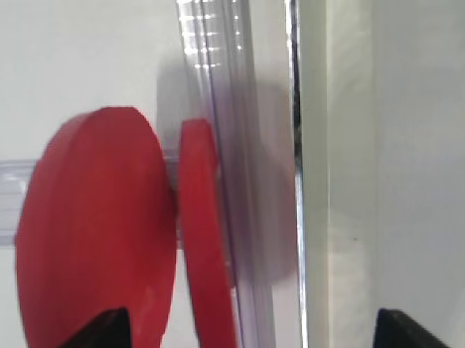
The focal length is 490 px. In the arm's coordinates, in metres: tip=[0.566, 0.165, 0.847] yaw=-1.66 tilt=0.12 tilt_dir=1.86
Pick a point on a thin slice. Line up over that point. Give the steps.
Thin slice: at (207, 296)
Spot straight below the gripper: (251, 328)
Offset right in the image ≈ -0.008 m
Offset up in the image ≈ 0.016 m
Image right, in the arm's axes = (cos(yaw), sin(yaw)) = (cos(-1.66), sin(-1.66)) = (-0.089, -0.996)
Image up, in the arm's axes = (-sin(yaw), cos(yaw)) = (0.996, -0.089)
Move = offset right · image right + offset up · image up = -0.008 · (-0.089, -0.996) + 0.016 · (0.996, -0.089) = (0.017, 0.007) m
Goal = tip + move = (0.566, 0.165) + (0.017, 0.007) = (0.583, 0.172) m
Distance to move = √(0.017² + 0.007²) = 0.018 m
Lined up before the move (within 0.02 m)? 0.018 < 0.02, so yes
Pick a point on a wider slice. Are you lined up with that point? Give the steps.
Wider slice: at (92, 248)
Spot straight below the gripper: (251, 328)
Offset right in the image ≈ -0.036 m
Offset up in the image ≈ 0.023 m
Image right, in the arm's axes = (cos(yaw), sin(yaw)) = (cos(-1.66), sin(-1.66)) = (-0.089, -0.996)
Image up, in the arm's axes = (-sin(yaw), cos(yaw)) = (0.996, -0.089)
Move = offset right · image right + offset up · image up = -0.036 · (-0.089, -0.996) + 0.023 · (0.996, -0.089) = (0.026, 0.034) m
Goal = tip + move = (0.566, 0.165) + (0.026, 0.034) = (0.592, 0.199) m
Distance to move = √(0.026² + 0.034²) = 0.043 m
Lined up (within 0.02 m)? 0.043 ≥ 0.02, so no
